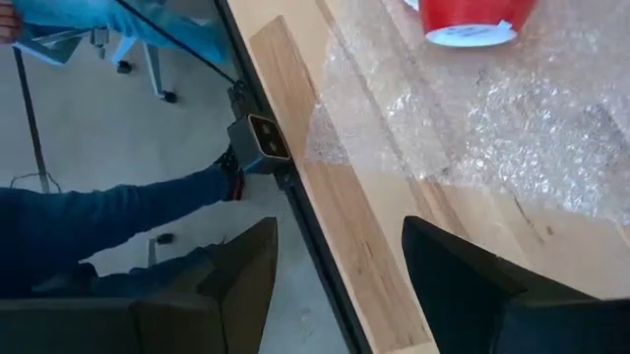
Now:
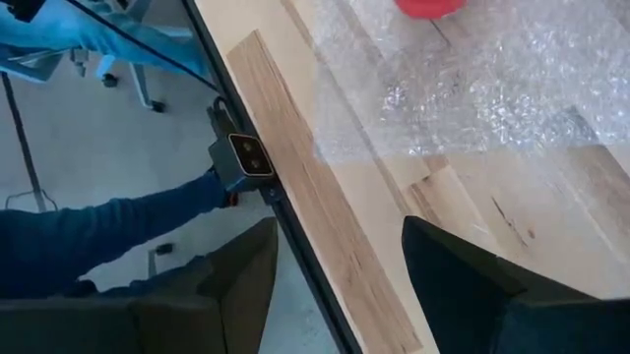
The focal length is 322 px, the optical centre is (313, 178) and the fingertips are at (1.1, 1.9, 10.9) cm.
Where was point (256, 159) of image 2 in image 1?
[274, 142]
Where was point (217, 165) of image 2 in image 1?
[233, 147]
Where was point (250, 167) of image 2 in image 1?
[268, 149]
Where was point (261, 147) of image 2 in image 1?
[278, 132]
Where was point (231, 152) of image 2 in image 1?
[250, 133]
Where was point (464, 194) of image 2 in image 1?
[482, 186]
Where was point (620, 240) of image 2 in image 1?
out of view
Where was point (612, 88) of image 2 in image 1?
out of view
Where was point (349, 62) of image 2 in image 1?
[371, 41]
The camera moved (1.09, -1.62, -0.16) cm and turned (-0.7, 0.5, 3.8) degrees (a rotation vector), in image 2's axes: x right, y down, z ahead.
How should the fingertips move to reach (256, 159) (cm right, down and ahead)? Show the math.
Same point in image 1: (274, 142)
Lens distortion: small
Without the rotation = (274, 142) rotated by (0.7, -0.5, -3.8) degrees = (269, 141)
Parallax in y = 141 - 159 = -18 px
Pixels from centre = 141 - 178 = -37 px
Depth = (focal length * move down - pixels from centre * move ahead) / parallax = (322 * (-1.62) - (-37) * (-0.16)) / (-18) = (-521.64 - 5.92) / (-18) = -527.56 / (-18) = 29.3 cm
Right of the camera = (x - centre x) * depth / focal length = (256 - 313) * 29.3 / 322 = -5.2 cm
Down from the camera = (y - centre y) * depth / focal length = (159 - 178) * 29.3 / 322 = -1.7 cm
Offset = (right, down, depth) - fingertips = (-5.2, -1.7, 29.3) - (1.1, 1.9, 10.9) = (-6.3, -3.6, 18.4) cm
Between the fingers? no
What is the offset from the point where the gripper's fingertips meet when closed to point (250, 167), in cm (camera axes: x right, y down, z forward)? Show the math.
Same point in image 1: (268, 149)
Lens distortion: small
Without the rotation = (268, 149) rotated by (0.7, -0.5, -3.8) degrees = (263, 148)
Parallax in y = 148 - 167 = -19 px
Pixels from centre = 148 - 178 = -30 px
Depth = (focal length * move down - pixels from centre * move ahead) / parallax = (322 * (-1.62) - (-30) * (-0.16)) / (-19) = (-521.64 - 4.8) / (-19) = -526.44 / (-19) = 27.7 cm
Right of the camera = (x - centre x) * depth / focal length = (250 - 313) * 27.7 / 322 = -5.4 cm
Down from the camera = (y - centre y) * depth / focal length = (167 - 178) * 27.7 / 322 = -0.9 cm
Offset = (right, down, depth) - fingertips = (-5.4, -0.9, 27.7) - (1.1, 1.9, 10.9) = (-6.5, -2.8, 16.8) cm
Between the fingers? no
